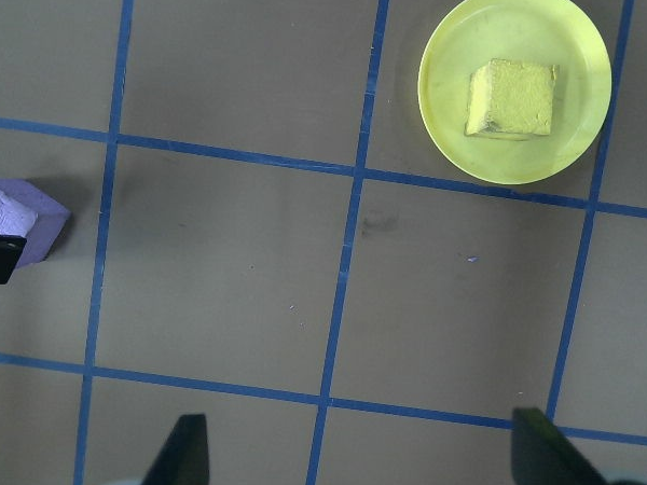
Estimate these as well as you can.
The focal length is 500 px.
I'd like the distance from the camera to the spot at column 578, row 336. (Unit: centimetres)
about 51.7 cm
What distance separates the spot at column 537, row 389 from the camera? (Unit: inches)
about 20.6 in
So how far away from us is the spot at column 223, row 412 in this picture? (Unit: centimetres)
about 51.8 cm
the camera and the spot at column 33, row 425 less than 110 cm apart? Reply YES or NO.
YES
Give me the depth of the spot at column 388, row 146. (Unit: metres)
about 0.489 m
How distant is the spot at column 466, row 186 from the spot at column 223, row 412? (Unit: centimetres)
about 33.8 cm
